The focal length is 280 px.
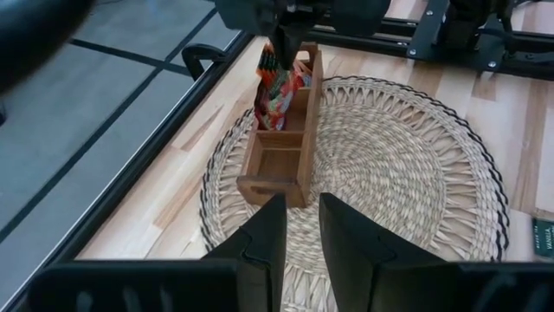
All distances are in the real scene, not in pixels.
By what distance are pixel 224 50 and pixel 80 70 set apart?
231.2 centimetres

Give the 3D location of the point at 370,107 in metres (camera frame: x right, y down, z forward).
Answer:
(0.135, -0.076, 0.415)

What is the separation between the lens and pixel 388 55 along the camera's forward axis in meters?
0.474

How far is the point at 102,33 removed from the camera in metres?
2.511

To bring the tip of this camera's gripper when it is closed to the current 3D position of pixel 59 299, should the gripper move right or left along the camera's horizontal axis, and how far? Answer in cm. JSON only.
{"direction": "left", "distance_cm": 3.8}

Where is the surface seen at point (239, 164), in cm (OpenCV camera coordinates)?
(-5.7, 0.9, 40.8)

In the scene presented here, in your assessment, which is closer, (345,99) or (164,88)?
(345,99)

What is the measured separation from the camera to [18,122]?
6.592ft

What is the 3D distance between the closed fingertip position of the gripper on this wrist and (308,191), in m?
0.246

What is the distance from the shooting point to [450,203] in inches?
12.59

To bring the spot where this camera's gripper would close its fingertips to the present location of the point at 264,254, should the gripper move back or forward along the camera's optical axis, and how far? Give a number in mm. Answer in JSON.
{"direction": "back", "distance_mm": 48}

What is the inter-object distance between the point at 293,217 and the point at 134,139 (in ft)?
5.329

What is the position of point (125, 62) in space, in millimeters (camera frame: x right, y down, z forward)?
(-1204, -747, 2180)

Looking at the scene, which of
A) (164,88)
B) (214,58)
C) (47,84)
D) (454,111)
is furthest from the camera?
(47,84)

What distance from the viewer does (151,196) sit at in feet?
1.354

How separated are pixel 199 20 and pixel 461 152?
2.437m

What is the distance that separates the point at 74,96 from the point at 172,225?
2241 mm

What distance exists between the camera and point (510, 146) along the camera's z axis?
34.6cm

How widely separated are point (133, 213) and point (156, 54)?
83.15 inches

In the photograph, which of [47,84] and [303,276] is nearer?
[303,276]

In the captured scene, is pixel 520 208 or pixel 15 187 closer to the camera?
pixel 520 208

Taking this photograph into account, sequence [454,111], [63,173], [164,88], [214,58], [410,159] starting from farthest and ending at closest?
1. [164,88]
2. [63,173]
3. [214,58]
4. [454,111]
5. [410,159]

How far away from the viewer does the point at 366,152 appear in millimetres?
376

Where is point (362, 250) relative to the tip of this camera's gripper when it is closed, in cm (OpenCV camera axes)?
(0.9, 0.2, -4.6)

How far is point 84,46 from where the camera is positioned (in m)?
2.466

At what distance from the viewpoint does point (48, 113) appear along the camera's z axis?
6.599 feet

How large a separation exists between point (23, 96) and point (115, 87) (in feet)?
2.701
